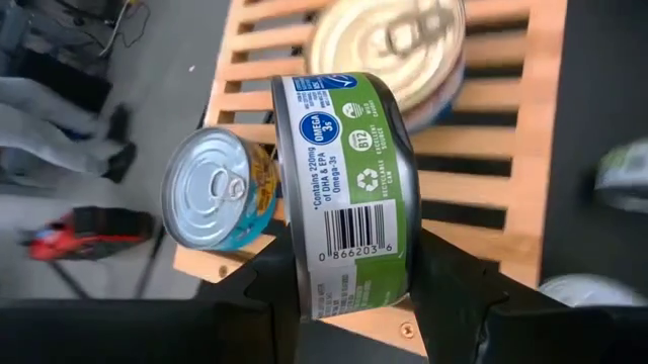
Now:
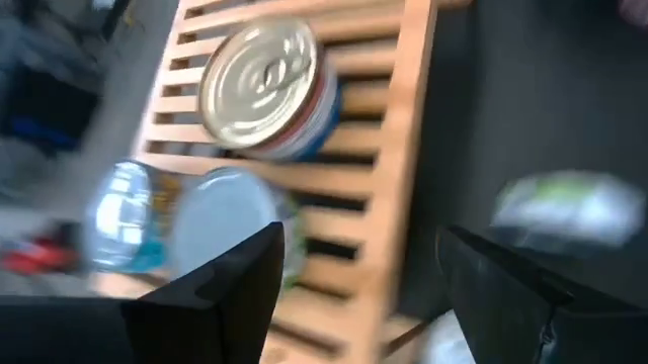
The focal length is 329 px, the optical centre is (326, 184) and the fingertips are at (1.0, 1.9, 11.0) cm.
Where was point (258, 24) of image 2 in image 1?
out of view
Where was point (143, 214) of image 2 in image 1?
[241, 184]
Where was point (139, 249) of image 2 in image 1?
[238, 221]
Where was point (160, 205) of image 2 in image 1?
[256, 175]
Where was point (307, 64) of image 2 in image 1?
[446, 23]
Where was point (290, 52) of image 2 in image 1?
[425, 9]
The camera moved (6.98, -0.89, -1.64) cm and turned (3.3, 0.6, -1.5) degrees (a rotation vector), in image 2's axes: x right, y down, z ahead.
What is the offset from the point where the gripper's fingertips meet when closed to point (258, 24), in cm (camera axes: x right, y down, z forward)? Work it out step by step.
Match in image 1: out of view, so can't triangulate
Depth ≈ 19.8 cm
Right of the camera = (x - centre x) * depth / focal length = (258 - 326) * 19.8 / 329 = -4.1 cm
Down from the camera = (y - centre y) * depth / focal length = (24 - 184) * 19.8 / 329 = -9.6 cm
Offset = (right, down, depth) - fingertips = (-4.1, -9.6, 19.8) - (1.0, 1.9, 11.0) = (-5.1, -11.5, 8.8) cm
Between the fingers? no
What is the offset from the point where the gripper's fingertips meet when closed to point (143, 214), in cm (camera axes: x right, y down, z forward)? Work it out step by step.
Match in image 1: (241, 184)
Lens distortion: small
Without the rotation = (241, 184) rotated by (-3.3, -0.6, 1.5) degrees = (237, 201)
Parallax in x = 237 - 143 = 94 px
Pixels from centre = 237 - 326 = -89 px
Depth = (focal length * move right - pixels from centre * move ahead) / parallax = (329 * 6.98 - (-89) * (-1.64)) / 94 = (2296.42 - 145.96) / 94 = 2150.46 / 94 = 22.9 cm
Right of the camera ≈ -12.9 cm
Down from the camera ≈ 2.1 cm
Offset = (right, down, depth) - fingertips = (-12.9, 2.1, 22.9) - (1.0, 1.9, 11.0) = (-13.9, 0.2, 11.9) cm
Between the fingers? no
